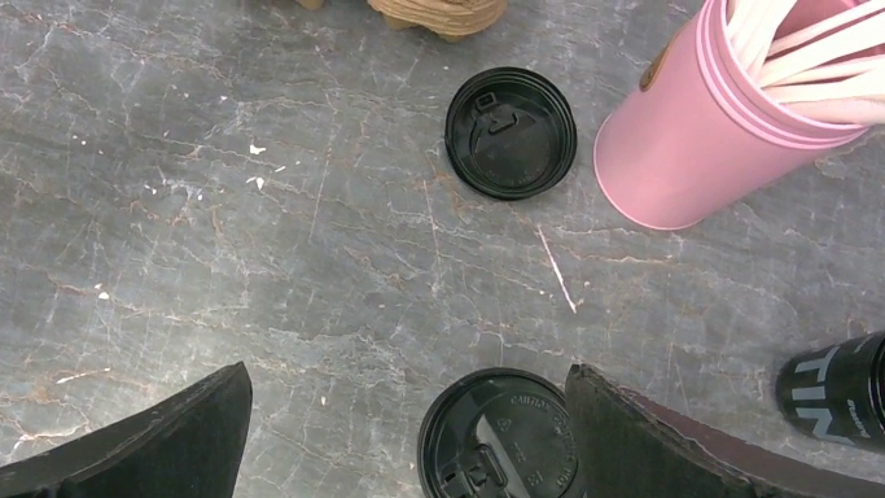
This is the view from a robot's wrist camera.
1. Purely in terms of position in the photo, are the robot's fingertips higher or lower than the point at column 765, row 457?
higher
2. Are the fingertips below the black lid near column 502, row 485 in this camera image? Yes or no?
no
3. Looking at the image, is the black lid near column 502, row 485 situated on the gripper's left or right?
right
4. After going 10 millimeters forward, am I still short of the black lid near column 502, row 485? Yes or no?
yes
